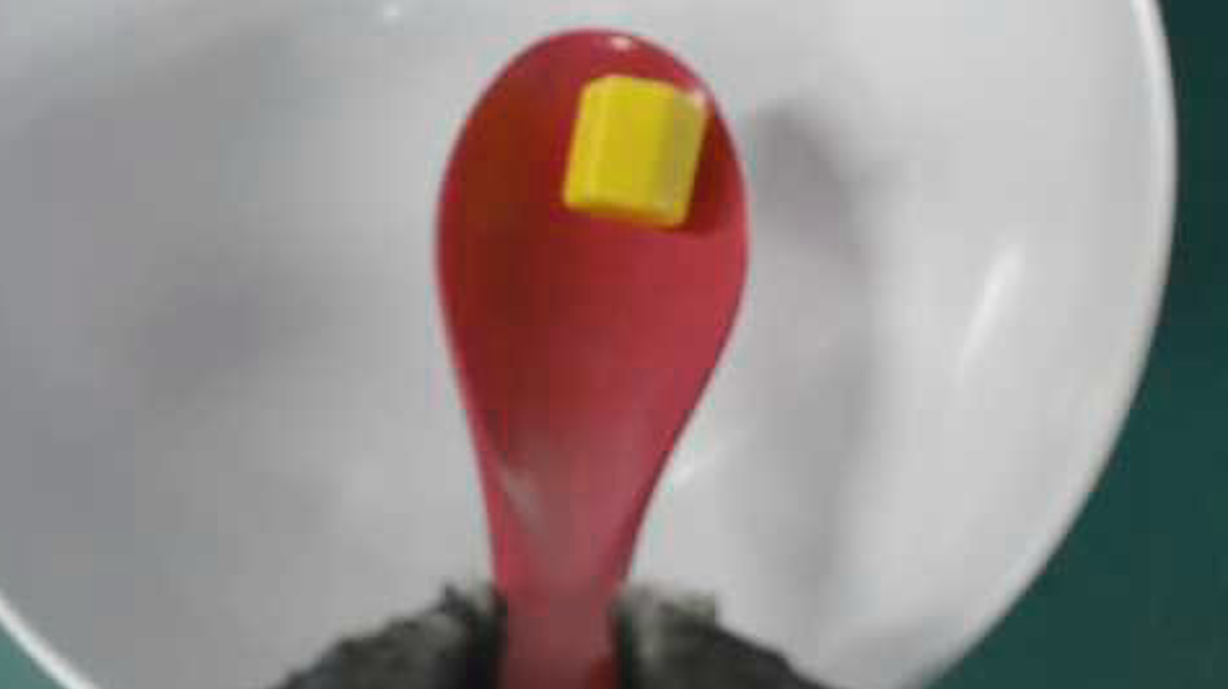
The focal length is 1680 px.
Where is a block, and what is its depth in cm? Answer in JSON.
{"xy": [636, 148], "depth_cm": 16.5}
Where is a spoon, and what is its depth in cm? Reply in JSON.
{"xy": [586, 330], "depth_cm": 16.9}
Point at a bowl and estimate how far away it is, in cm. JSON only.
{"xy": [125, 301], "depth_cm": 23.0}
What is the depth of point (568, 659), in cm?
14.8
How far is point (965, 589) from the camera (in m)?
0.19
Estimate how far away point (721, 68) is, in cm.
23.6
